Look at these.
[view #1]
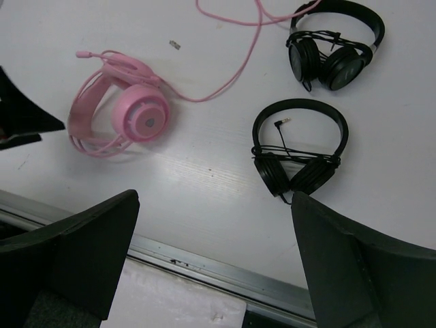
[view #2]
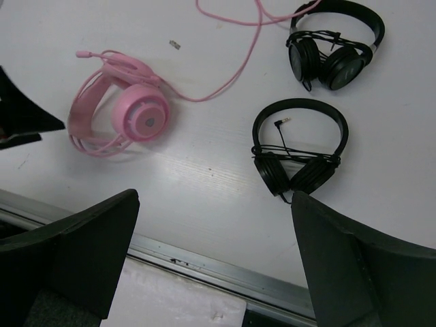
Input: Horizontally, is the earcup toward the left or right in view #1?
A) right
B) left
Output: B) left
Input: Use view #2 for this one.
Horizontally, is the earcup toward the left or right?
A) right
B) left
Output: B) left
